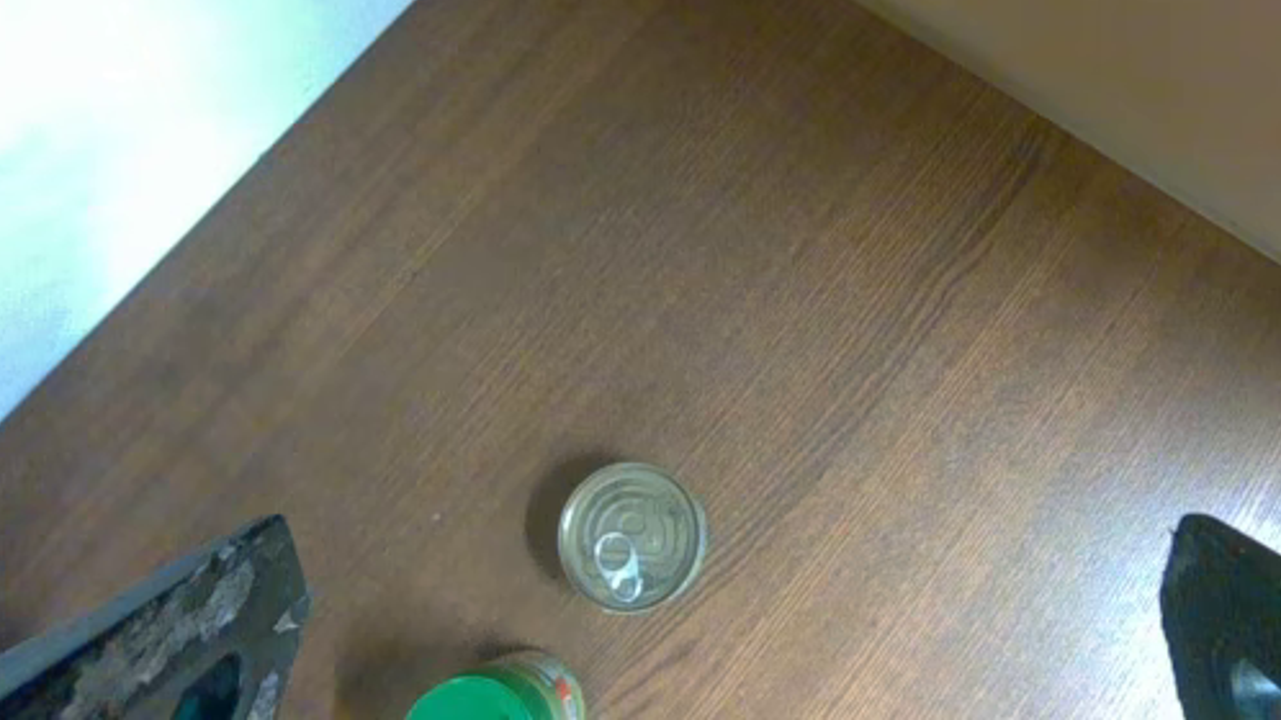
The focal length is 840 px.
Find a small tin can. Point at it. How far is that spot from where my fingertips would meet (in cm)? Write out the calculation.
Where the fingertips would meet: at (736, 560), depth ≈ 9.5 cm
Small tin can: at (634, 518), depth ≈ 43.8 cm
Ahead = object depth − fingertip depth = 43.8 − 9.5 = 34.3 cm
Right of the fingertips ≈ -5.5 cm
Down from the fingertips ≈ 10.4 cm
Straight-line distance = √(ahead² + right² + down²) = √(34.3² + (-5.5)² + 10.4²) = 36.3 cm
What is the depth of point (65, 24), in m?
0.41
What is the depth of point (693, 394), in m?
0.49
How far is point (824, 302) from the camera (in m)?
0.50
